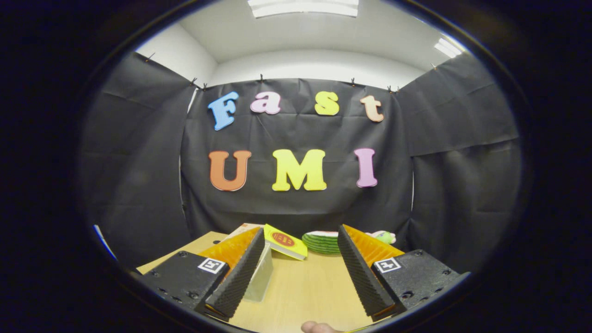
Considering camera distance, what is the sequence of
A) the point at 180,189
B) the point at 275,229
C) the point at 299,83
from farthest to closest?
1. the point at 299,83
2. the point at 180,189
3. the point at 275,229

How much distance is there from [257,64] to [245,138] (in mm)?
1069

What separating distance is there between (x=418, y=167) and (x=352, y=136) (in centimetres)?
57.1

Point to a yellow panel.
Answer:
(284, 243)

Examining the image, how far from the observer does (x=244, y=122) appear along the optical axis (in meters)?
0.997

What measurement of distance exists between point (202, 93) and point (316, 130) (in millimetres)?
1148

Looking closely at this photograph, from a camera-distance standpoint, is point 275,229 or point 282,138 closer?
point 275,229

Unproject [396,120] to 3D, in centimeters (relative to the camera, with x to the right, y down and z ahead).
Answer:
(77.1, -44.2, 95.4)

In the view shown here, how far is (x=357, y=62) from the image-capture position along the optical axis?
1151 millimetres

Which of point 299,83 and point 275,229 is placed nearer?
point 275,229

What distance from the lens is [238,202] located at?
0.917 metres

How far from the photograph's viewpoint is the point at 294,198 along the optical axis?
934 mm

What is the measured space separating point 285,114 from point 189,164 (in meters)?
0.836

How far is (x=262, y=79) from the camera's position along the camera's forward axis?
1.063 metres

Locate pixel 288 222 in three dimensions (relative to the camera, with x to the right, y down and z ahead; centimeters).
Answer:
(-7.3, 39.8, 90.3)

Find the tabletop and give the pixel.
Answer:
[305,291]

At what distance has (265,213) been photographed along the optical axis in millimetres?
910

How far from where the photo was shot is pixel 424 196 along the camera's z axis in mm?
736

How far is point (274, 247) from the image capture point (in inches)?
22.22
